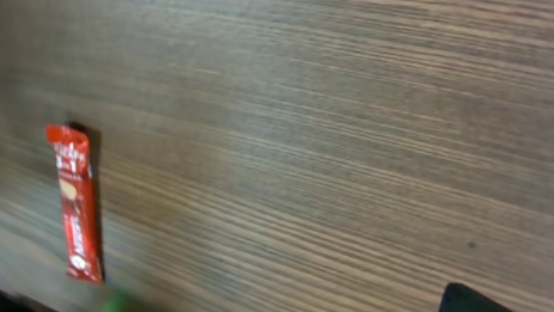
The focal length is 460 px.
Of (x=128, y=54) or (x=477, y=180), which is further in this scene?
(x=128, y=54)

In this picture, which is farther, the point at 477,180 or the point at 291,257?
the point at 291,257

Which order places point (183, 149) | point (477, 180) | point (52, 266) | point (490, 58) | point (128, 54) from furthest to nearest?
point (52, 266), point (183, 149), point (128, 54), point (477, 180), point (490, 58)

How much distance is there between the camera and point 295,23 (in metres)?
0.21

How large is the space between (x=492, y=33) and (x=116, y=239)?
280 mm

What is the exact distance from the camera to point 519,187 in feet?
0.72

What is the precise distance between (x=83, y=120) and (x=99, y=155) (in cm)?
2.7

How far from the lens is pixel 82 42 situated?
0.26 meters

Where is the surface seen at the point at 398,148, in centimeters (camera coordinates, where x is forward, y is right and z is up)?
(23.0, 5.8, 0.4)

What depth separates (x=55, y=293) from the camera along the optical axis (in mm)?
411

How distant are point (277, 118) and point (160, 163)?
8.9 centimetres

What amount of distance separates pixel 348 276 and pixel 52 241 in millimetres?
249

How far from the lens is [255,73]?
0.767 feet

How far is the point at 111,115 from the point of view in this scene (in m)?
0.28

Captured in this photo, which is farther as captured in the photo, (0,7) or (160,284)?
(160,284)

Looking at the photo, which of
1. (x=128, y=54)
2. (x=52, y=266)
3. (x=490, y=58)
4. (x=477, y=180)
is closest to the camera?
(x=490, y=58)

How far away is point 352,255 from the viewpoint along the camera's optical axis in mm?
271

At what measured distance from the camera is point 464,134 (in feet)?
0.71

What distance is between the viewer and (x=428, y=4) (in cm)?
19.4

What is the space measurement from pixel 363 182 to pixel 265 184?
0.183ft

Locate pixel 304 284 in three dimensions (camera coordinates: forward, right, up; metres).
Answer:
(0.295, 0.016, -0.081)

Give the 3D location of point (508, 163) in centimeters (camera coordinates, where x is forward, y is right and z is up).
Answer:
(21.7, 10.1, -0.3)

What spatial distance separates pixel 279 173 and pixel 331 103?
53 mm
